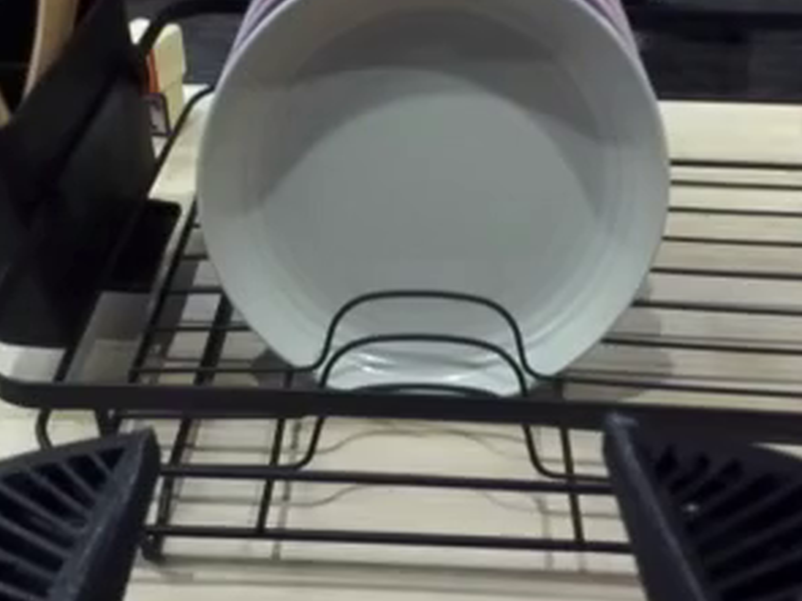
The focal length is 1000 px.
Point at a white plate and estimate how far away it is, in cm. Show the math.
Position in the image: (430, 159)
Edge pixels: (202, 155), (667, 165)
Span in pixels = √((667 - 202)² + (165 - 155)²) = 465 px
True span ≈ 17.2 cm
Distance = focal length · true span / span in pixels = 1000 · 17.2 / 465 = 37.0 cm
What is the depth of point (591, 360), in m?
0.44
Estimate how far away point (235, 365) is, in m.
0.43
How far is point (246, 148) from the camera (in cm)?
37.9
